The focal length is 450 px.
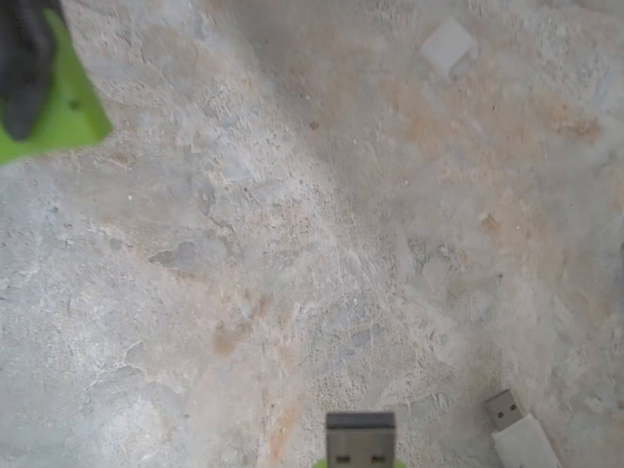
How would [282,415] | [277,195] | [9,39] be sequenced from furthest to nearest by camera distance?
[277,195]
[282,415]
[9,39]

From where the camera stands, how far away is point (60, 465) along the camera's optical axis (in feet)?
0.60

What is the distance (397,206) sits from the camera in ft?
0.66

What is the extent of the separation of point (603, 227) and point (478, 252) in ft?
0.20

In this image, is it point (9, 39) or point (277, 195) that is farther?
point (277, 195)

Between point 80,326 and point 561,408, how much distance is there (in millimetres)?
205

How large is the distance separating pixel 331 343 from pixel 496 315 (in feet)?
0.24

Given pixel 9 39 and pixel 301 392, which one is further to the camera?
pixel 301 392

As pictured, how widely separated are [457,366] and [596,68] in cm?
14.9

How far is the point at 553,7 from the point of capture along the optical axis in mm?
219

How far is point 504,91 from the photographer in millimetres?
211

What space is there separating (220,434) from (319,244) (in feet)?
0.27

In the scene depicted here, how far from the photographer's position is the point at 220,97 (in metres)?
0.21

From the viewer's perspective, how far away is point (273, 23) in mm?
220

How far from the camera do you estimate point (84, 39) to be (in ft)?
0.72

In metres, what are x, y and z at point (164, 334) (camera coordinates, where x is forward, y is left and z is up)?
(0.191, 0.060, -0.040)

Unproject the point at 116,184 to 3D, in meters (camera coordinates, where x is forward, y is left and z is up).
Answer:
(0.206, 0.082, 0.018)

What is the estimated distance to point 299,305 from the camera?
192 mm

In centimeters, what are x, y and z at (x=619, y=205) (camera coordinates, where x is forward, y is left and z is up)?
(19.7, -14.2, 1.2)

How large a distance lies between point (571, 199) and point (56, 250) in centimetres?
22.5

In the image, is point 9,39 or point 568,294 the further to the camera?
point 568,294

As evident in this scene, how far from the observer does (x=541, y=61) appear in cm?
21.3

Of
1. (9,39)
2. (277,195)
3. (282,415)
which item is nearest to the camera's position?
(9,39)
